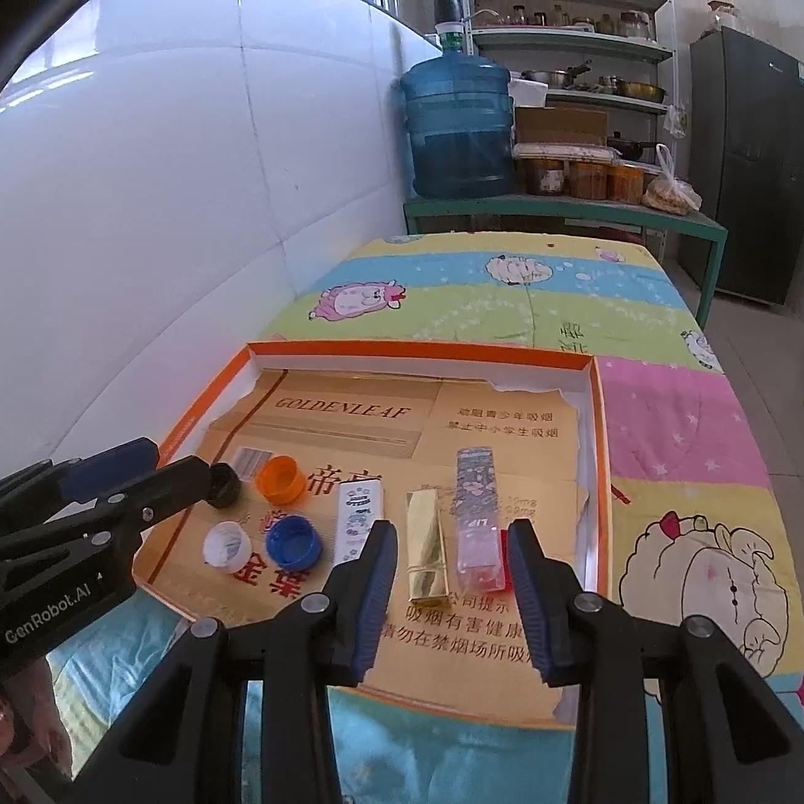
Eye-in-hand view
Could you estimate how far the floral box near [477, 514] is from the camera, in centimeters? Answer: The camera is 17 cm from the floral box near [477, 514].
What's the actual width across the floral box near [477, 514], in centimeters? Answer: I'd say 2 cm.
